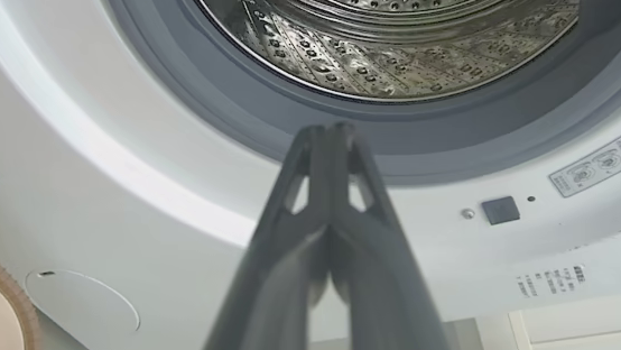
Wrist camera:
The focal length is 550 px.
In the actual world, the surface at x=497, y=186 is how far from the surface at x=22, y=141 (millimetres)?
My estimate is 338 millimetres.
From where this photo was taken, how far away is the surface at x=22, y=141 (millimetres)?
Estimated at 402 millimetres.
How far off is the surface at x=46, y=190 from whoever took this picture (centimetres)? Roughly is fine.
Roughly 43 centimetres from the viewpoint.
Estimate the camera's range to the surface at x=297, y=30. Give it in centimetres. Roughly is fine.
71 centimetres from the camera.
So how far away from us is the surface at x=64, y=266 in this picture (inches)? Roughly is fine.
20 inches.
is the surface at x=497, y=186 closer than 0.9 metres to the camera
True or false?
true
